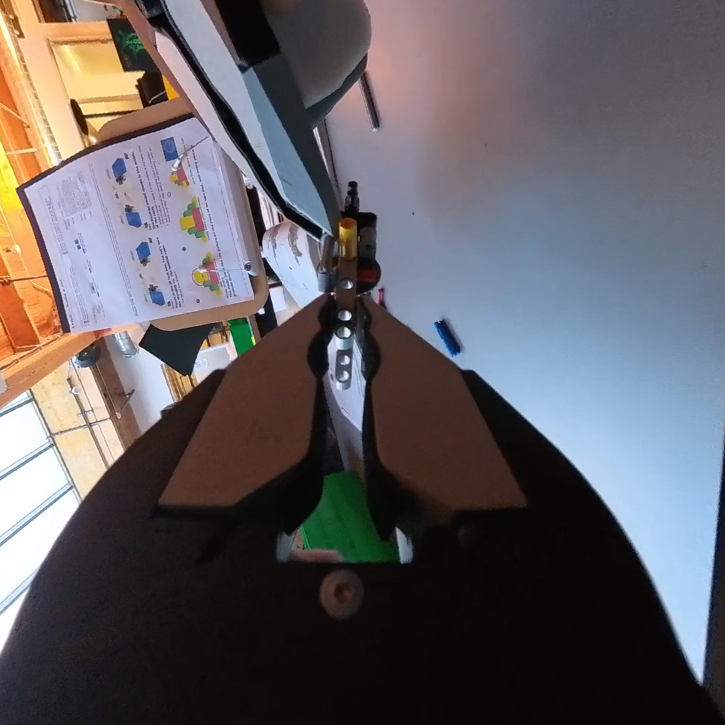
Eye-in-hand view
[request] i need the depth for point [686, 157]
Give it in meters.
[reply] 0.097 meters
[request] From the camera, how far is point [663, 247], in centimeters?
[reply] 10.9 centimeters
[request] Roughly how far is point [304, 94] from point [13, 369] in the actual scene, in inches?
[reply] 198.4 inches
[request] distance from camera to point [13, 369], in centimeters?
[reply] 368.5 centimeters
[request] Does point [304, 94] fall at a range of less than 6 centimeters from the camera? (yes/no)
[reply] No
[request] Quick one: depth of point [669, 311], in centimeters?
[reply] 11.4 centimeters
